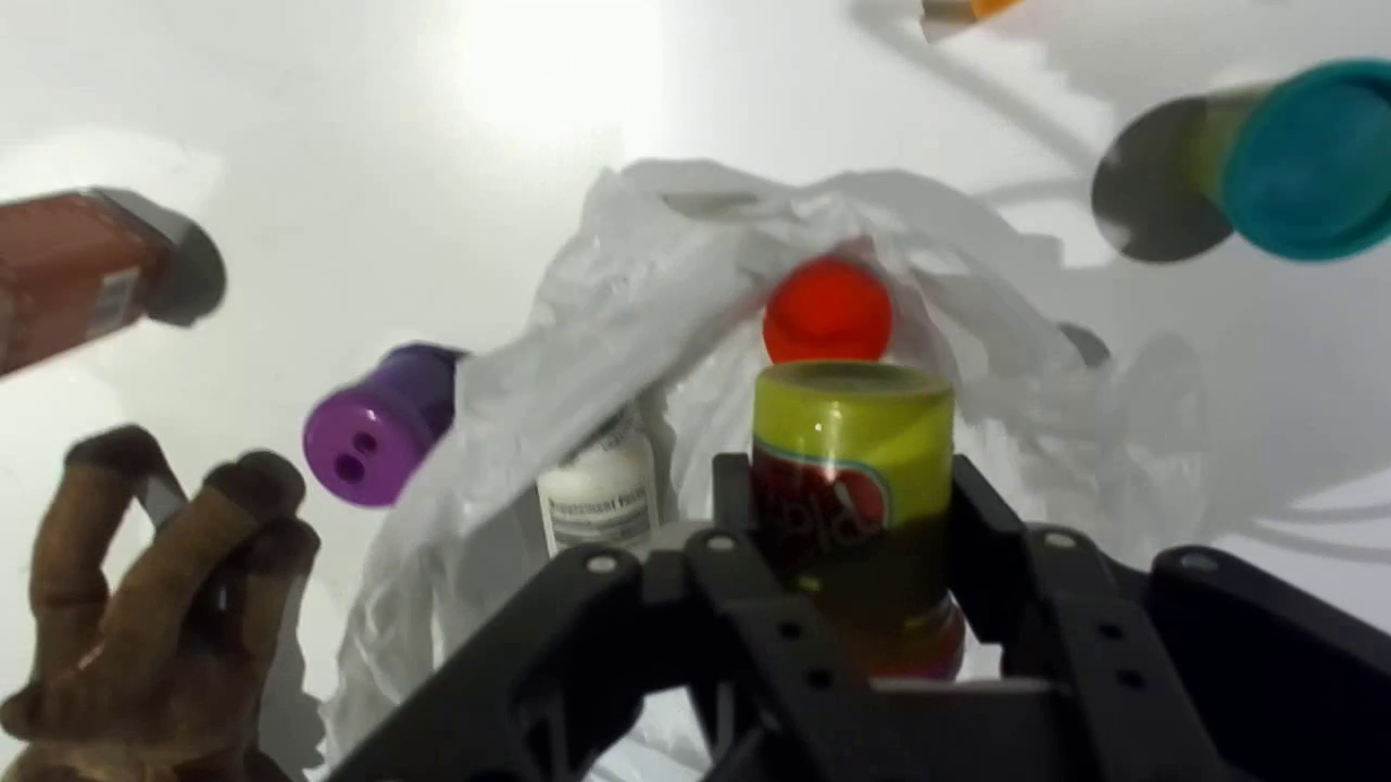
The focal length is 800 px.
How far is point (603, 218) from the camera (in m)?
0.27
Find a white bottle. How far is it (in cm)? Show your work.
Position in the image: (596, 492)
Opposite edges: (538, 490), (653, 477)
Size in the image = √((653 − 538)² + (490 − 477)²) = 116 px
Physical size ≈ 4.3 cm
Distance from the camera = focal length × physical size / size in the image = 800 × 4.3 / 116 = 29.7 cm
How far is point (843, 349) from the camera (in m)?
0.26
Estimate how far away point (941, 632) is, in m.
0.14
